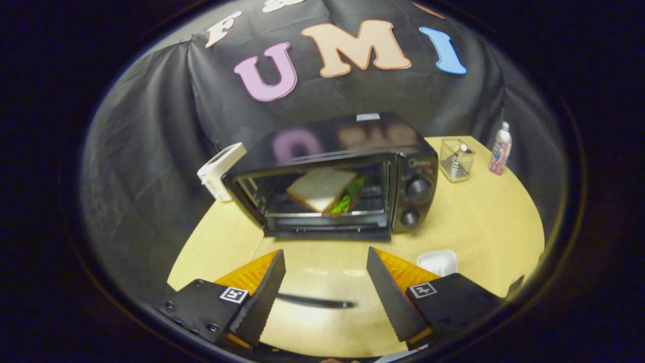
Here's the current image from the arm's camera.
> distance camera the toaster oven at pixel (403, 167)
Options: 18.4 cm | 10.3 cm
18.4 cm
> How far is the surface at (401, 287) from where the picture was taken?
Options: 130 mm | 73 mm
73 mm
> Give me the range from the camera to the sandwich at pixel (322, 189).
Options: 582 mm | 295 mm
295 mm
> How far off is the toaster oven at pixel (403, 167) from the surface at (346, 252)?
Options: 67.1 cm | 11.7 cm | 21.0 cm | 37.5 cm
21.0 cm
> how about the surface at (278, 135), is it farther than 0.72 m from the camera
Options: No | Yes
No
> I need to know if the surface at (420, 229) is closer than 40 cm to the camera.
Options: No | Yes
Yes
